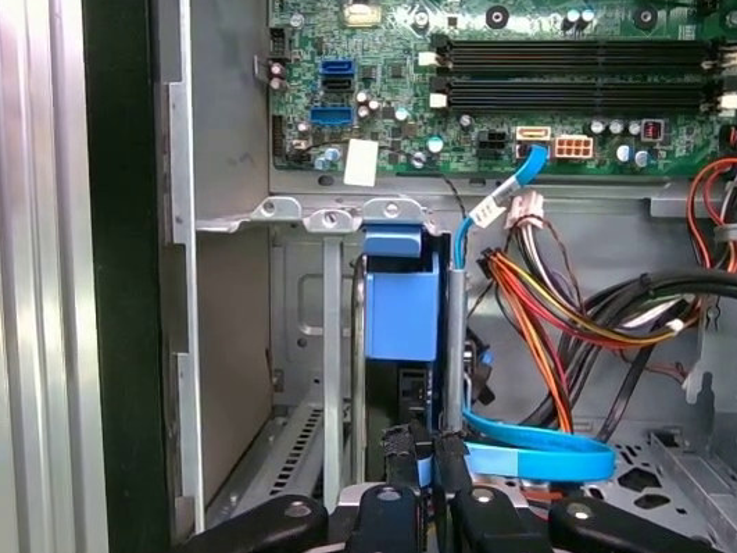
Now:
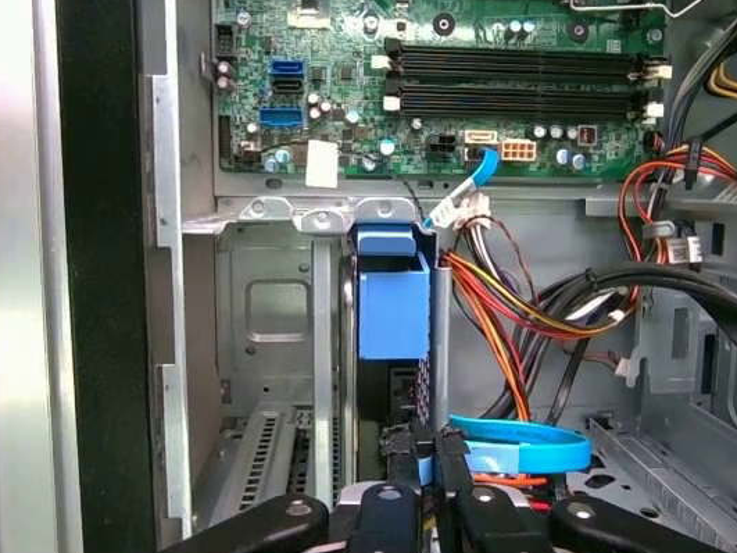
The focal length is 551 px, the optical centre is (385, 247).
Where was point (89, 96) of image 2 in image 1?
[111, 103]
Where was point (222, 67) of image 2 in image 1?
[275, 68]
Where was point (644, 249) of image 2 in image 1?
[716, 254]
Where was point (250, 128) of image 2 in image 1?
[301, 127]
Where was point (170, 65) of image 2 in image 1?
[184, 73]
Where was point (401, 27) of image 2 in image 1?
[453, 21]
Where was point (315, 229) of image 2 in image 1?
[324, 229]
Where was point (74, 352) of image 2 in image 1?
[98, 337]
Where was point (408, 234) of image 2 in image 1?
[416, 235]
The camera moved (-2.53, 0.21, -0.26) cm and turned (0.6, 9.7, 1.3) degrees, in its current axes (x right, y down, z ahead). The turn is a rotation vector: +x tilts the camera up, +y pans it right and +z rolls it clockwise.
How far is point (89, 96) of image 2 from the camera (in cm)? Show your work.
Same point in image 1: (111, 103)
Lens distortion: small
Without the rotation = (111, 103) rotated by (-0.6, -9.7, -1.3) degrees = (-20, 102)
Shift in x = -20 − 89 = -109 px
Pixels from centre = -20 − 385 = -405 px
Depth = (focal length × move right − pixels from centre × move ahead) / shift = (551 × (-2.53) − (-405) × (-0.26)) / (-109) = (-1394.03 − 105.3) / (-109) = -1499.33 / (-109) = 13.8 cm
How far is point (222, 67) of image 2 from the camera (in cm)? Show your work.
Same point in image 1: (275, 68)
Lens distortion: small
Without the rotation = (275, 68) rotated by (-0.6, -9.7, -1.3) degrees = (170, 69)
Shift in x = 170 − 222 = -52 px
Pixels from centre = 170 − 385 = -215 px
Depth = (focal length × move right − pixels from centre × move ahead) / shift = (551 × (-2.53) − (-215) × (-0.26)) / (-52) = (-1394.03 − 55.9) / (-52) = -1449.93 / (-52) = 27.9 cm
